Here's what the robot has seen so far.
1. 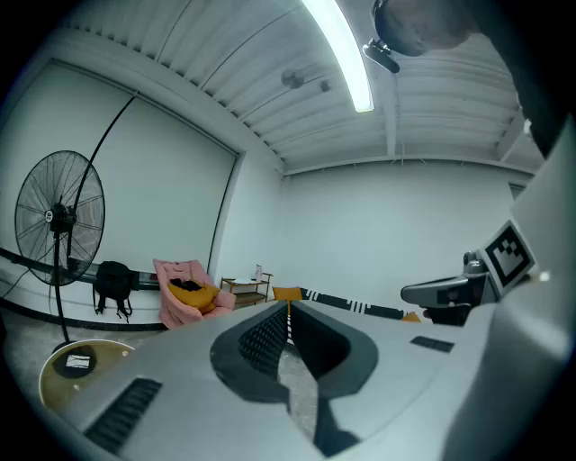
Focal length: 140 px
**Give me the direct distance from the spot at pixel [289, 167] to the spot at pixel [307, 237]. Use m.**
Around 1.53 m.

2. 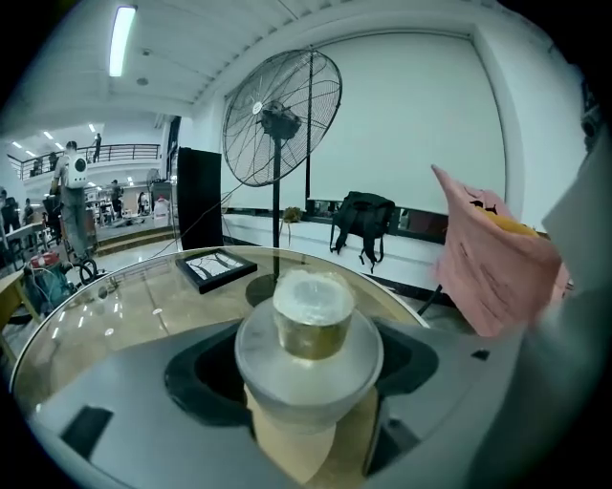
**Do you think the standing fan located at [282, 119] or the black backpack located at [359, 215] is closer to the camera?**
The standing fan.

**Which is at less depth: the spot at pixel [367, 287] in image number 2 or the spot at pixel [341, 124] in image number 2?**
The spot at pixel [367, 287] in image number 2.

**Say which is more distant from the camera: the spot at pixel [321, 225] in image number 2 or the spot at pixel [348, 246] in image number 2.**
The spot at pixel [321, 225] in image number 2.

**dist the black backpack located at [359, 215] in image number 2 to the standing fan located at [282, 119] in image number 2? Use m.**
Around 0.78 m.

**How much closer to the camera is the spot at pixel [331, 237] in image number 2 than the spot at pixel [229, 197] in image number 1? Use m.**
0.73 m.

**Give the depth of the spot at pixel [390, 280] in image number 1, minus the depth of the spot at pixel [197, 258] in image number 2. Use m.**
1.25 m.

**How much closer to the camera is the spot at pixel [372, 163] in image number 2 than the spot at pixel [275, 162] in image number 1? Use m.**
1.48 m.

